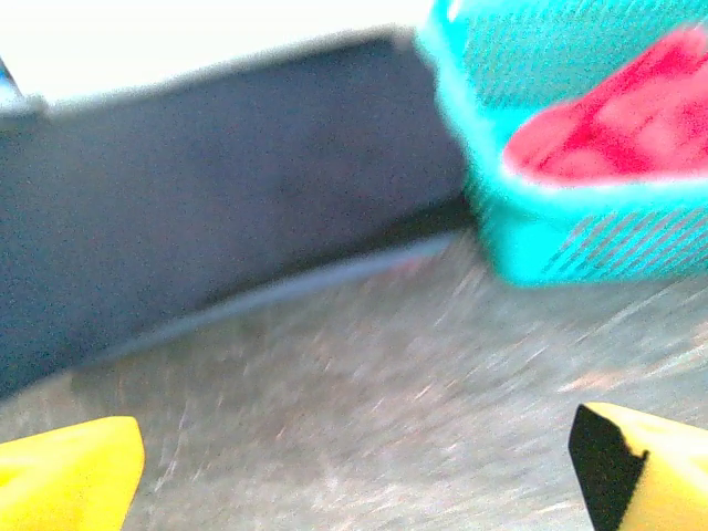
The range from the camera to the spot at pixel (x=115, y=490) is 8.5 centimetres.
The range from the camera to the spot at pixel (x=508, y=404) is 23.4 centimetres.
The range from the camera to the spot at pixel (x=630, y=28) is 36.9 centimetres.
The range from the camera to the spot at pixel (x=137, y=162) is 16.8 centimetres.
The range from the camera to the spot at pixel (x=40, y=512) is 6.6 centimetres.
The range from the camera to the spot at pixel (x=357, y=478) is 21.3 centimetres.
